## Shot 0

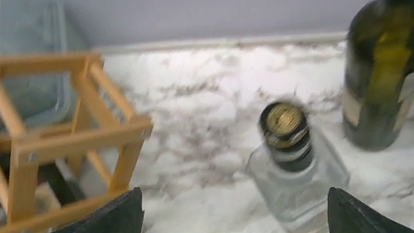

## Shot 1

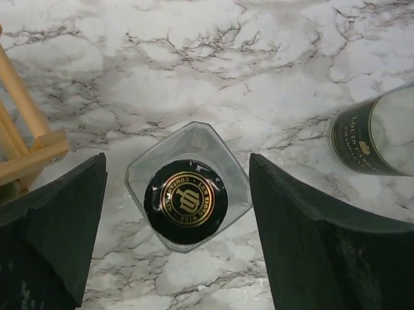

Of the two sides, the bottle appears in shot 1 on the right.
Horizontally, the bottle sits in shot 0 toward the right.
